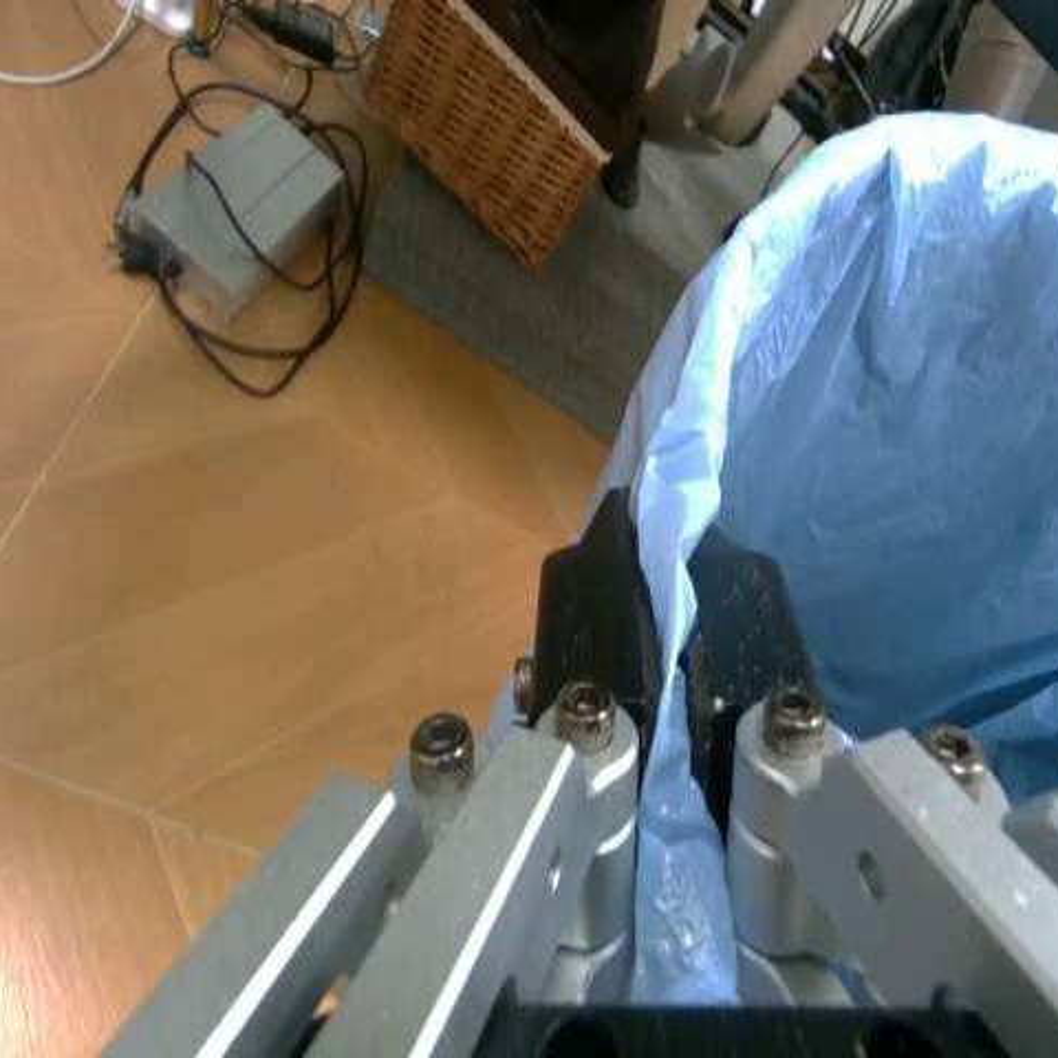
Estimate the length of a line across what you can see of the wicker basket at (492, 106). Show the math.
Physical size ≈ 17.9 cm
Edges: (429, 169), (528, 71)
Apparent size = √((528 − 429)² + (169 − 71)²) = 139 px
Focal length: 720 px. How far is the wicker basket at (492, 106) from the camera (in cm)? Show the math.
Distance = focal length × physical size / apparent size = 720 × 17.9 / 139 = 92.7 cm
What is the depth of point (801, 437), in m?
0.169
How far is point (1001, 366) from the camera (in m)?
0.170
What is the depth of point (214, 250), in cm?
84.6
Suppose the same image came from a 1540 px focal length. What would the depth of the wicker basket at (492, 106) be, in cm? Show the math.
Distance = focal length × physical size / apparent size = 1540 × 17.9 / 139 = 198.3 cm
